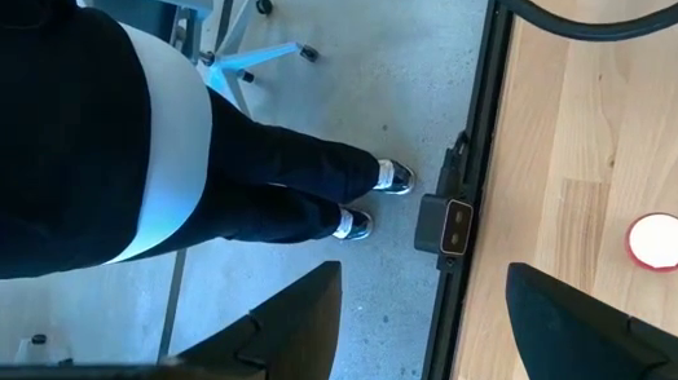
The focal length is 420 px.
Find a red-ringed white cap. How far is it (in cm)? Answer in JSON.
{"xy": [660, 242], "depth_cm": 21.3}
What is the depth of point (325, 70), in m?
1.601
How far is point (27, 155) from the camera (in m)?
0.490
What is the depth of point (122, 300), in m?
2.174
